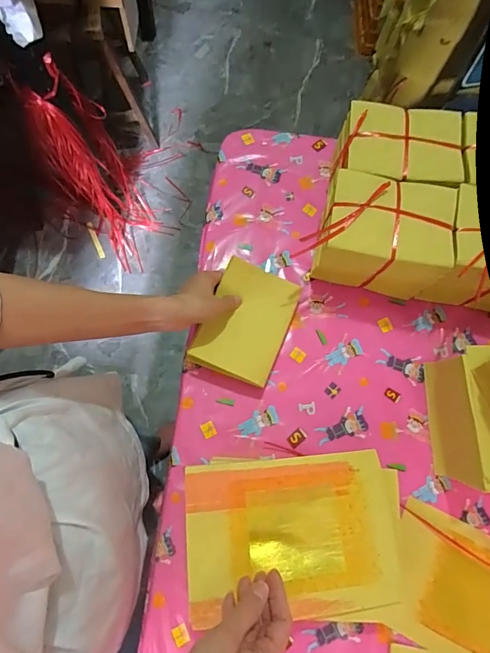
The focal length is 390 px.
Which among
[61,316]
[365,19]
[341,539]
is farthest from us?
[365,19]

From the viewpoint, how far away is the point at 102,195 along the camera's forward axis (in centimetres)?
125.5

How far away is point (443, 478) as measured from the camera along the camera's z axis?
1.822 ft

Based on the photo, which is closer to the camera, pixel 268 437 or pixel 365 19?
pixel 268 437

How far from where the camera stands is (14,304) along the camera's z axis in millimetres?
364

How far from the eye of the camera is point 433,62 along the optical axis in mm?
1189

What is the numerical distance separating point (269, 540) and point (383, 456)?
8.53 inches

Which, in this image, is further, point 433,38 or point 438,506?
point 433,38

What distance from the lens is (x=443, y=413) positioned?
0.53 meters

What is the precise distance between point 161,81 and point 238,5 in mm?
474

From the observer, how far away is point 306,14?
1.62m

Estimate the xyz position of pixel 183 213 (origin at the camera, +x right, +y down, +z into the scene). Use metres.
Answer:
(-0.235, -0.432, 1.502)

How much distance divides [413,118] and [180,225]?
1.02 metres

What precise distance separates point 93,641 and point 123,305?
321 millimetres

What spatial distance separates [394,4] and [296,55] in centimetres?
40.5

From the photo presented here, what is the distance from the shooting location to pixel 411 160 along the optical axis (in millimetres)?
555

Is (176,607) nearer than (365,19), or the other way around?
(176,607)

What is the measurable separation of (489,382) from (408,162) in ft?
1.04

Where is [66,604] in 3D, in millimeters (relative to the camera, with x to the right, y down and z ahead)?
(-156, 243, 345)

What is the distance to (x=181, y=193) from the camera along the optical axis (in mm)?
1497

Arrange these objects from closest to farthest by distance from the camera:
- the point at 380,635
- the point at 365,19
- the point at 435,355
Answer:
the point at 380,635, the point at 435,355, the point at 365,19

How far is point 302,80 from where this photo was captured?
1593 mm

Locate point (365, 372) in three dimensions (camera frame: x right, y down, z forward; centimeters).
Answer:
(18.1, 6.9, 59.3)
